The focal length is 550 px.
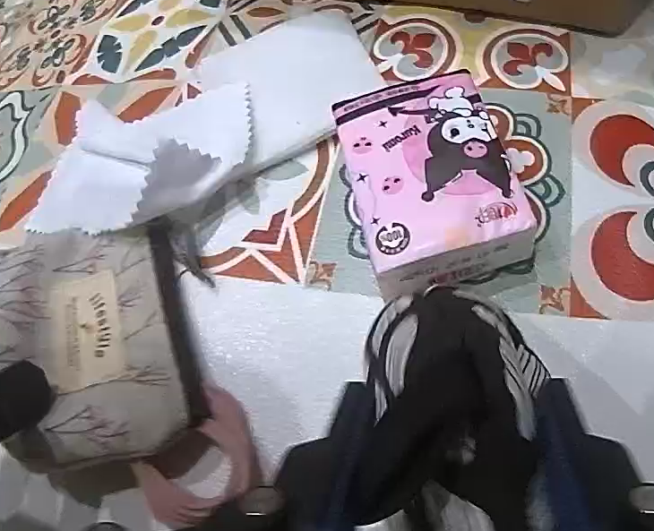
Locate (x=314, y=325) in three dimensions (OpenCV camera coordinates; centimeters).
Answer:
(-0.5, 2.0, 18.3)

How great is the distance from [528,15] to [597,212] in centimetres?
10.5

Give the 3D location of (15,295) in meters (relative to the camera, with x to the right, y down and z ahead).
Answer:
(-0.120, 0.012, 0.187)

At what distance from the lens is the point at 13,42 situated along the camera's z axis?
32.6 centimetres

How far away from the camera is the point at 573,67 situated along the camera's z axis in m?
0.209

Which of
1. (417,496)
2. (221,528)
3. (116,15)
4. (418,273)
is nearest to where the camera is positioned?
(221,528)

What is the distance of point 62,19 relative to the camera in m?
0.321

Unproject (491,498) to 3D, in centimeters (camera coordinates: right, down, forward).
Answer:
(3.1, 4.8, 10.2)

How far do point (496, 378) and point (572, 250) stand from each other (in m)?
0.085

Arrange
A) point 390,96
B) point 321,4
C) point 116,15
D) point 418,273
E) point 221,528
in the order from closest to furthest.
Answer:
point 221,528, point 418,273, point 390,96, point 321,4, point 116,15

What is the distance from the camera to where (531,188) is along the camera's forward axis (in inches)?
7.37

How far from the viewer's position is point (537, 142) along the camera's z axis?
0.195 metres

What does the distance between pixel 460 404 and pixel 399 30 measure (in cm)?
19.0

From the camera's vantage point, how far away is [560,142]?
19.4cm

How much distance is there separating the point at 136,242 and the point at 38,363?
0.060 m

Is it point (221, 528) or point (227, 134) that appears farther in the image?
point (227, 134)

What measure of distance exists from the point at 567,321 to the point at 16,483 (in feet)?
0.707

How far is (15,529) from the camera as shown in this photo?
0.175m

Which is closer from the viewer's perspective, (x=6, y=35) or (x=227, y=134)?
(x=227, y=134)

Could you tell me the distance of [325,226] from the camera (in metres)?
0.199

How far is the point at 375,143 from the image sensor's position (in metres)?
0.177

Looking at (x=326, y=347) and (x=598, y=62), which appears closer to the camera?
(x=326, y=347)

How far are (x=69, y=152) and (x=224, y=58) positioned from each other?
9.0 cm
